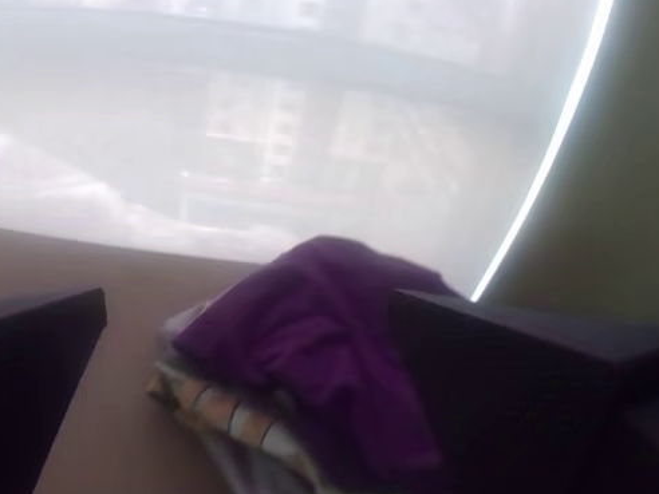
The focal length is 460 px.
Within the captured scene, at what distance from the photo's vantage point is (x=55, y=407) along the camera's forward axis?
77mm

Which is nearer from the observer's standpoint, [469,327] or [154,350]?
[469,327]

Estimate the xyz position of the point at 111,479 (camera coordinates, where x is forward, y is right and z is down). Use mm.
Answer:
(290, -154, 185)

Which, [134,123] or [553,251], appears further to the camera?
[553,251]

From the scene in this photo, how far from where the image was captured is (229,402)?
0.967ft

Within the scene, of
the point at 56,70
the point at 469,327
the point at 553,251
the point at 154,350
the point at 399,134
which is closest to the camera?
the point at 469,327

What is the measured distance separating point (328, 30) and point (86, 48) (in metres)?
0.33

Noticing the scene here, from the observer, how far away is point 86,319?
0.09 metres

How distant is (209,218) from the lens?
2.330 ft

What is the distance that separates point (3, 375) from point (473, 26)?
654 millimetres

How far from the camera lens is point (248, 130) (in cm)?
62.4

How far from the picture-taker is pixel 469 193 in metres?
0.75

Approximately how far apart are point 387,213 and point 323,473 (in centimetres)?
52.8

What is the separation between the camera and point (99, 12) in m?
0.48

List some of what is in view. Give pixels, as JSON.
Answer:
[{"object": "crumpled purple garment", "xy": [315, 340]}]

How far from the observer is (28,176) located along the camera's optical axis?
0.61 m

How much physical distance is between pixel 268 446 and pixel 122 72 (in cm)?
50.8

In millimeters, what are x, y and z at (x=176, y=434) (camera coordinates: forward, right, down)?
(339, -117, 157)
